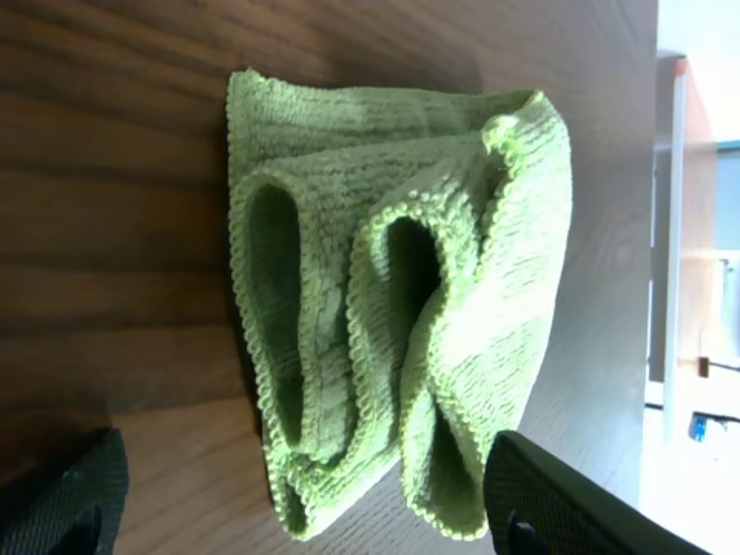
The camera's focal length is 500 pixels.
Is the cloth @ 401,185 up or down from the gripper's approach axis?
up

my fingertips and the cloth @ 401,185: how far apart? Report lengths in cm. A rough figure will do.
6 cm

